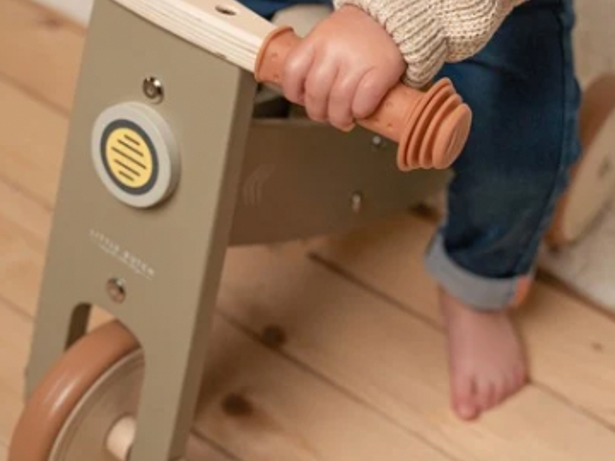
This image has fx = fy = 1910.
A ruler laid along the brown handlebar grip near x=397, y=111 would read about 4.8 inches.
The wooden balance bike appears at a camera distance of 45.9 inches.
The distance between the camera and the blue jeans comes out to 49.8 inches.
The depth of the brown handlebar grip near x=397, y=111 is 41.6 inches.
